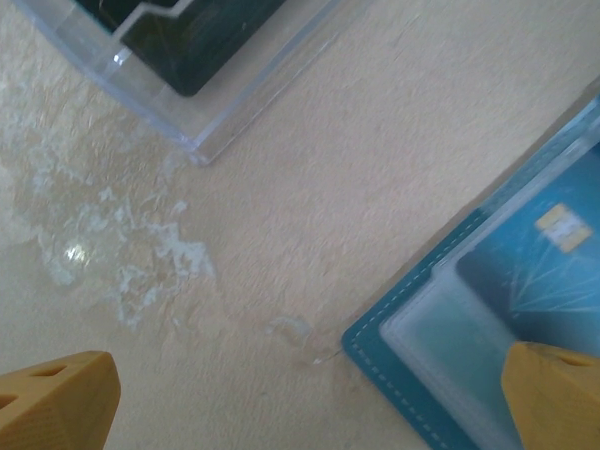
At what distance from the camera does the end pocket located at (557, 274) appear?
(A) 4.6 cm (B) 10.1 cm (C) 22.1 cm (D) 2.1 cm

(B)

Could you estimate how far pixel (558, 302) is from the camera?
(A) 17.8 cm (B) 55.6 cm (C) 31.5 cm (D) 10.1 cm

(D)

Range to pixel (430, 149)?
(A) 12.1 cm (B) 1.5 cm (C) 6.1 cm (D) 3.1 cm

(A)

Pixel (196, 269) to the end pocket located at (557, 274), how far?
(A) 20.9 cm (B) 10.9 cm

(B)

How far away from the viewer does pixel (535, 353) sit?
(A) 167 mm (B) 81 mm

(B)

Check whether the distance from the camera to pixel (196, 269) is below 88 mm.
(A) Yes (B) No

(B)

